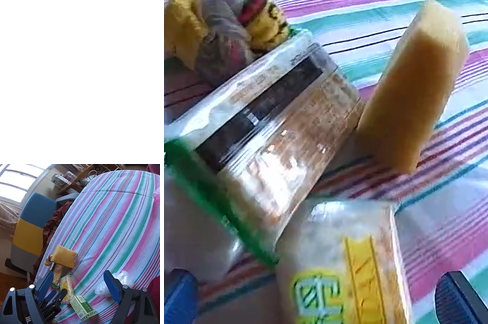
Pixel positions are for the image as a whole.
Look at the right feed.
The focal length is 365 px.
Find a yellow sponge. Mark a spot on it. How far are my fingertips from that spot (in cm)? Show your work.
Where the fingertips would meet: pixel (314, 269), depth ≈ 13.1 cm
Yellow sponge: pixel (413, 86), depth ≈ 13.9 cm
Ahead = object depth − fingertip depth = 13.9 − 13.1 = 0.8 cm
Right of the fingertips ≈ 3.9 cm
Down from the fingertips ≈ -7.0 cm
Distance = √(ahead² + right² + down²) = √(0.8² + 3.9² + (-7.0)²) = 8.1 cm
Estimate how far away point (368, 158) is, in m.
0.18
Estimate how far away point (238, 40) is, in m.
0.15
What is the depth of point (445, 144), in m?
0.19
